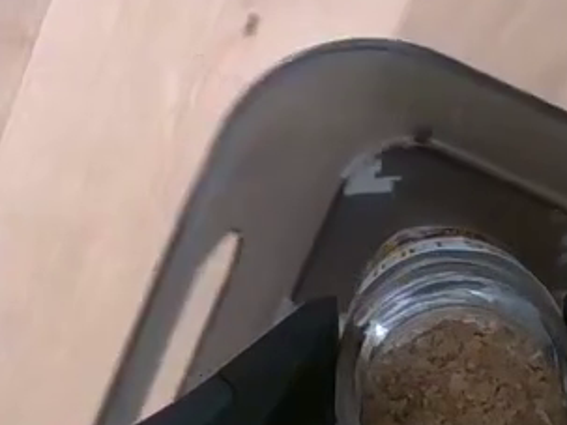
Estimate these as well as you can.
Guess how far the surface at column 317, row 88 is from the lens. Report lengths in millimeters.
169 millimeters
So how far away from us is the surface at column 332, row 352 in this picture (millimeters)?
90 millimeters
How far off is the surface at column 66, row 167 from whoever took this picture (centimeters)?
18.7 centimeters
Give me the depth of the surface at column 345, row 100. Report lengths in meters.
0.167 meters
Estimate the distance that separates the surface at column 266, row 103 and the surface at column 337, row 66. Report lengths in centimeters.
2.2 centimeters
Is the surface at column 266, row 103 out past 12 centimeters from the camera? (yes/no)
Yes
